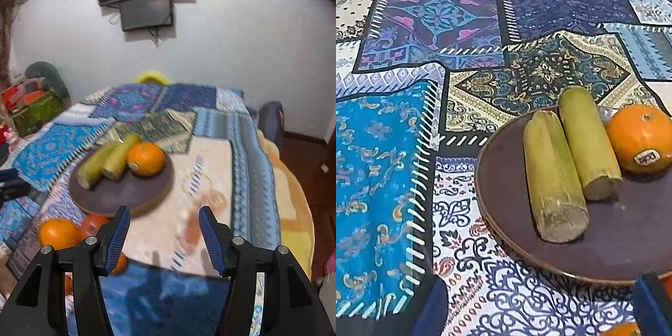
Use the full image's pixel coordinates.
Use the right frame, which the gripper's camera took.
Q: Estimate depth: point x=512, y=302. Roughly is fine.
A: Somewhere near 21 cm.
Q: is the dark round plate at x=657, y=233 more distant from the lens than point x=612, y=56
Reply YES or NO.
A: NO.
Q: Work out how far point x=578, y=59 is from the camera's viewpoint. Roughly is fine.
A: About 43 cm from the camera.
